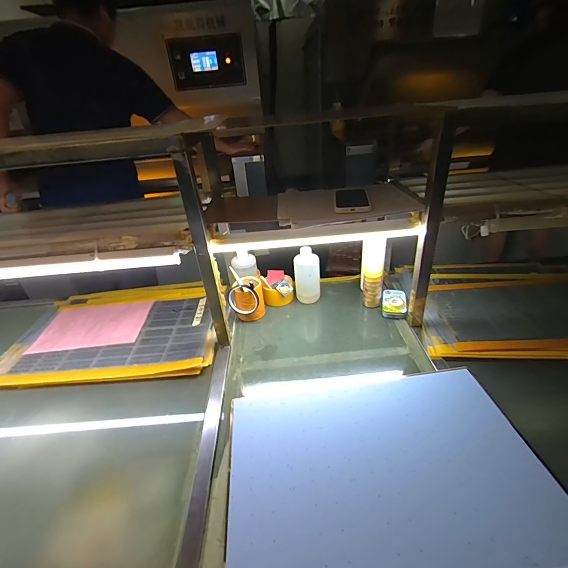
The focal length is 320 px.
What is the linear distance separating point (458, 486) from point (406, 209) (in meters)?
0.55

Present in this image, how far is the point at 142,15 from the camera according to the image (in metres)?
1.66

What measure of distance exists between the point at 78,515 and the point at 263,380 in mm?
396

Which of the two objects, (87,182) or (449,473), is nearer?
(449,473)

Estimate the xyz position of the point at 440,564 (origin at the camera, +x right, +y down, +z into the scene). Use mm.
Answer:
(209, 374, 425)

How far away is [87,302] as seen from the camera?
1.04m

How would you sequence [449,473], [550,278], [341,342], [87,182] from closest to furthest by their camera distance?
[449,473] → [341,342] → [550,278] → [87,182]

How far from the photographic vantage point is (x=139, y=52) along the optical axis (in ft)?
5.75

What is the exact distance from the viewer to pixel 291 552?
0.45 metres

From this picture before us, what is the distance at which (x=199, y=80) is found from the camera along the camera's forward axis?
75.25 inches

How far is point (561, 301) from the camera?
0.96 meters

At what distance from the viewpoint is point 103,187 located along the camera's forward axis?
1.37 m

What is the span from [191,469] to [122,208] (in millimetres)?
765

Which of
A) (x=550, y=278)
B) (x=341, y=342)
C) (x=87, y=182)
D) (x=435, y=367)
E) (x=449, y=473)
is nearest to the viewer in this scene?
(x=449, y=473)

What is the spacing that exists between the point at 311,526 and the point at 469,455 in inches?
11.69

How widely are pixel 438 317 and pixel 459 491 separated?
47.2 centimetres

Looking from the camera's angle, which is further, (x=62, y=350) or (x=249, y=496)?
(x=62, y=350)

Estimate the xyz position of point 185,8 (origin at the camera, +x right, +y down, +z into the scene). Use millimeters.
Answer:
(-520, -1449, 1673)

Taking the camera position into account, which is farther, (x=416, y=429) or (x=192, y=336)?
(x=192, y=336)

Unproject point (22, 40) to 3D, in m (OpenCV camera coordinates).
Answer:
(-0.892, -0.829, 1.087)

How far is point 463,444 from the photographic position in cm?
56.8

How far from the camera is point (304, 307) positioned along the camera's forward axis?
39.02 inches

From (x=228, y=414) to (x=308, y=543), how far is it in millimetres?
266
